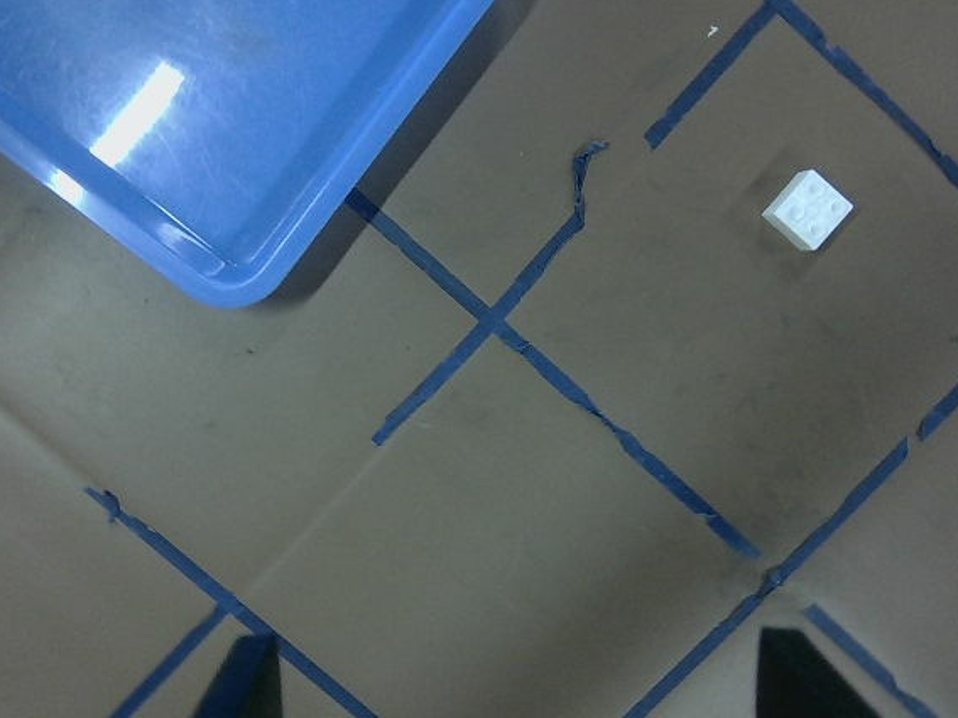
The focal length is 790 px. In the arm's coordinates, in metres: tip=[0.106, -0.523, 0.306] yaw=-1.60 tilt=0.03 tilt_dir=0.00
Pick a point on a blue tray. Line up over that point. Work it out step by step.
Blue tray: at (206, 105)
Where the gripper would land: (478, 420)
Error right in the picture ≈ -0.152 m
Error up in the picture ≈ 0.188 m
Picture right, in the arm's axes = (cos(yaw), sin(yaw)) = (cos(-1.60), sin(-1.60)) = (-0.029, -1.000)
Picture up, in the arm's axes = (-sin(yaw), cos(yaw)) = (1.000, -0.029)
Move = error right × picture right + error up × picture up = -0.152 × (-0.029, -1.000) + 0.188 × (1.000, -0.029) = (0.192, 0.147) m
New position = tip + move = (0.106, -0.523) + (0.192, 0.147) = (0.298, -0.376) m
Length of the move = √(0.192² + 0.147²) = 0.242 m
Already lined up (within 0.02 m)? 0.242 ≥ 0.02, so no
